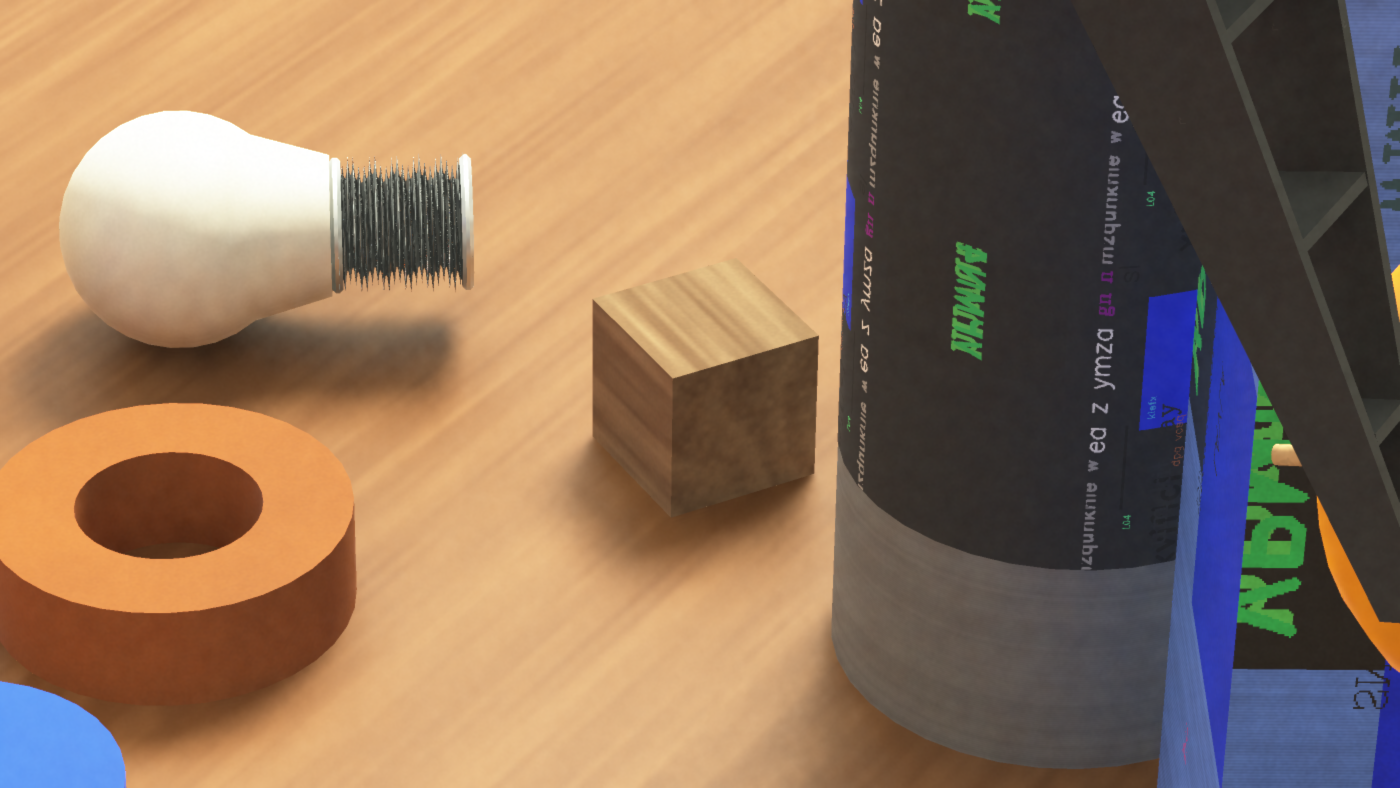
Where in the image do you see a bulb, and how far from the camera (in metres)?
[244, 227], 0.889 metres

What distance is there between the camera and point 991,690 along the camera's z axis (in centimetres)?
80.4

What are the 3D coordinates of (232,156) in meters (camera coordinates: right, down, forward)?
(-0.085, -0.043, 0.893)

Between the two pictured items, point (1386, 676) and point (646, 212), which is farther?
point (646, 212)

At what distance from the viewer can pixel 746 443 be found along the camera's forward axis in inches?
34.22

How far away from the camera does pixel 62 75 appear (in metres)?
0.997

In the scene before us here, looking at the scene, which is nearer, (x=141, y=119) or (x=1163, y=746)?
(x=1163, y=746)

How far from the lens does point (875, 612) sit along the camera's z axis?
2.670ft

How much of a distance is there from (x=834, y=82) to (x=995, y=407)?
0.769 ft

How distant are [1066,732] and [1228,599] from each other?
103 mm

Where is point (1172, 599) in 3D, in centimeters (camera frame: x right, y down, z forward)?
(7.5, 3.3, 78.2)

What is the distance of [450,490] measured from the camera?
875 millimetres

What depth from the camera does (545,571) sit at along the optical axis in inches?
33.66

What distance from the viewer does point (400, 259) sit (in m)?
0.901

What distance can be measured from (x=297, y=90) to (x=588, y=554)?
172 millimetres

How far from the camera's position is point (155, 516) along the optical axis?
85.7 cm

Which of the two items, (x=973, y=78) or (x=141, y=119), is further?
(x=141, y=119)
